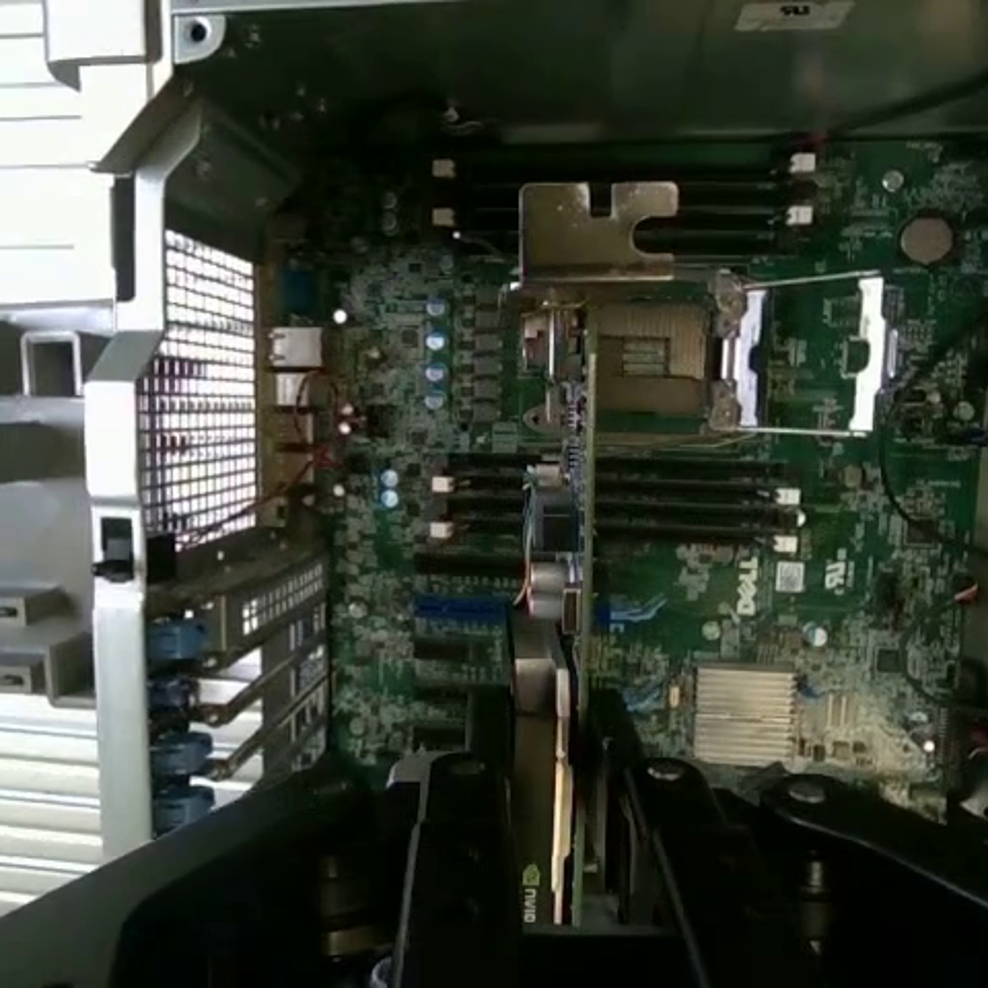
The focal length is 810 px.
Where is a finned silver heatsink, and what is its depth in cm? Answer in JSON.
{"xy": [748, 719], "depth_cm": 35.8}
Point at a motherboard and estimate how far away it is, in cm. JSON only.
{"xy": [816, 600], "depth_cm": 35.3}
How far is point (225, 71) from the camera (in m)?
0.233
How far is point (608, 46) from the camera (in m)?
0.257
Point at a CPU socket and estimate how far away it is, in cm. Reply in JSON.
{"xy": [659, 363], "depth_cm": 35.2}
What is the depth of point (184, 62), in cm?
22.1
